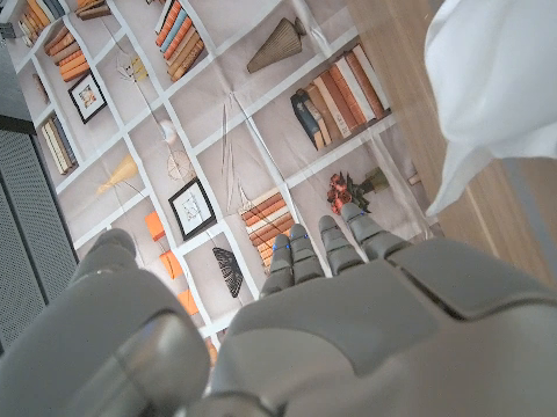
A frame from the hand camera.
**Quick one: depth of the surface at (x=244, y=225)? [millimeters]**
Close to 555 millimeters.

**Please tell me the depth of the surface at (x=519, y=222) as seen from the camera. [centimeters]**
Roughly 24.7 centimeters from the viewpoint.

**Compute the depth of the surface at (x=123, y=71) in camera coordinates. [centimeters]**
64.7 centimeters or so.

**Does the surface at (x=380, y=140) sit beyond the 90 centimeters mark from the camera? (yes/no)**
No.

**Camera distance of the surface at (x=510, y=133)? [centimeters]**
Depth: 9.4 centimeters.

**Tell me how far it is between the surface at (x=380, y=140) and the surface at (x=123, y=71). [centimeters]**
They're about 63.1 centimeters apart.

